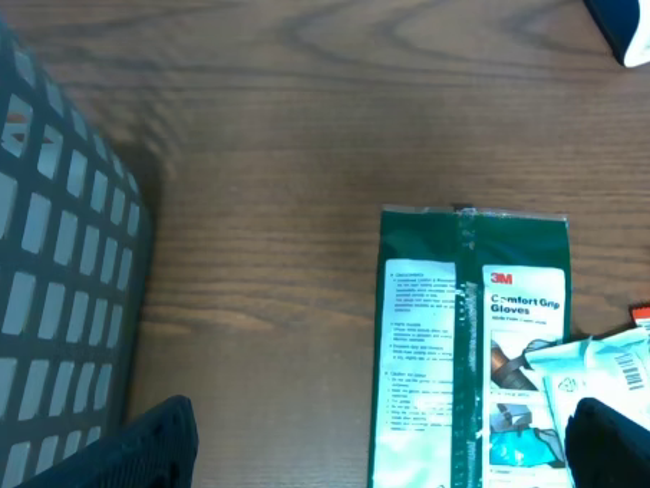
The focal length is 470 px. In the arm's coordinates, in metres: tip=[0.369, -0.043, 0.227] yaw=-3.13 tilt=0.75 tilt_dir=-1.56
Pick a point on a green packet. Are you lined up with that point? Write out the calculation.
Green packet: at (475, 282)
Going straight down, the gripper lands at: (376, 405)
Error right in the picture: about 0.070 m
Error up in the picture: about 0.084 m
Picture right, in the arm's axes = (cos(yaw), sin(yaw)) = (cos(-3.13), sin(-3.13)) = (-1.000, -0.012)
Picture up, in the arm's axes = (-sin(yaw), cos(yaw)) = (0.012, -1.000)
Move = error right * picture right + error up * picture up = 0.070 * (-1.000, -0.012) + 0.084 * (0.012, -1.000) = (-0.069, -0.085) m
New position = tip + move = (0.369, -0.043) + (-0.069, -0.085) = (0.300, -0.128) m
Length of the move = sqrt((-0.069)^2 + (-0.085)^2) = 0.109 m
Lined up (within 0.02 m)? 0.109 >= 0.02, so no
